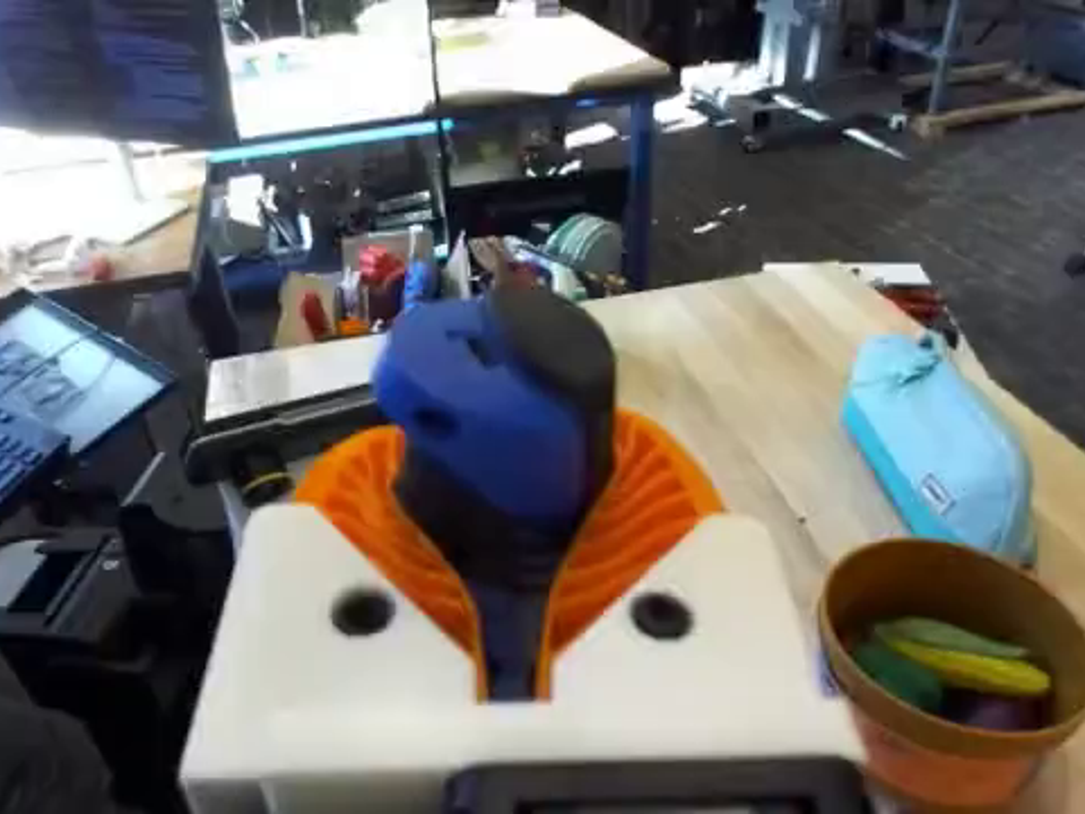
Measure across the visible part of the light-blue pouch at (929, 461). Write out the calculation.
Actual span ~ 12.1 cm
Edges: (880, 493), (1002, 417)
Span in the image = sqrt((1002 - 880)**2 + (493 - 417)**2) = 144 px
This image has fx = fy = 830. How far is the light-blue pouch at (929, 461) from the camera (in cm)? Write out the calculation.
Depth = focal length * actual span / span in the image = 830 * 12.1 / 144 = 69.7 cm
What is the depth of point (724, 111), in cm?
407.5
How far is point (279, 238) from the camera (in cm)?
296.0
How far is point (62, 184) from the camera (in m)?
1.936
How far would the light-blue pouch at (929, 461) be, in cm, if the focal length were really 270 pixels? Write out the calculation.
Depth = focal length * actual span / span in the image = 270 * 12.1 / 144 = 22.7 cm
